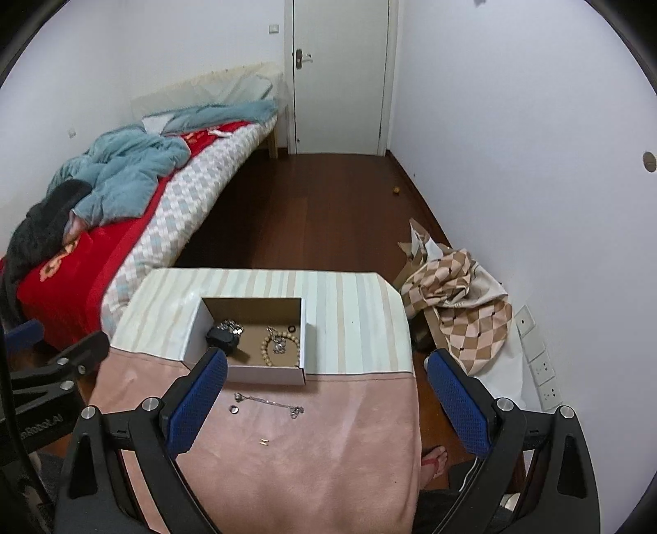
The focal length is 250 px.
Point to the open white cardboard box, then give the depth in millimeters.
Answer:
(263, 371), 316 millimeters

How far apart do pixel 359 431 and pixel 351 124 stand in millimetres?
2343

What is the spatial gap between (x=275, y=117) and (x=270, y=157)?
50.8 centimetres

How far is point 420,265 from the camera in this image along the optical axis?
0.887 metres

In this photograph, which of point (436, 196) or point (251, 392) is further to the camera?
point (436, 196)

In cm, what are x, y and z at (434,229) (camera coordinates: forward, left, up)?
(133.6, -61.6, 28.3)

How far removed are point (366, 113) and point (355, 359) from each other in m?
2.233

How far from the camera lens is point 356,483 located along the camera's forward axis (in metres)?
0.257

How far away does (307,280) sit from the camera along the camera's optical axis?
506 mm

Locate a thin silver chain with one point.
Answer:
(268, 401)

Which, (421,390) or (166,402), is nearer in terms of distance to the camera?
(166,402)

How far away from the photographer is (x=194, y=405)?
0.072 metres

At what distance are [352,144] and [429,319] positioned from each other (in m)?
2.008

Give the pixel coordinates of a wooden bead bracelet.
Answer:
[283,349]

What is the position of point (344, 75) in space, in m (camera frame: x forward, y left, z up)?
(1.630, -0.148, 1.727)

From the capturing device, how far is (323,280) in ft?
1.660

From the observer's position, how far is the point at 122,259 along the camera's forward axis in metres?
0.481

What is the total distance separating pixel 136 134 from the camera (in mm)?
791

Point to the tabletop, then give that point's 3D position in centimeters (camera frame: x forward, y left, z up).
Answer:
[348,452], at (29.1, -3.0, -24.0)

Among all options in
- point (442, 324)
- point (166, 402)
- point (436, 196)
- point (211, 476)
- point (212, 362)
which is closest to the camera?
point (166, 402)

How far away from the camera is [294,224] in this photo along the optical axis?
1381 mm
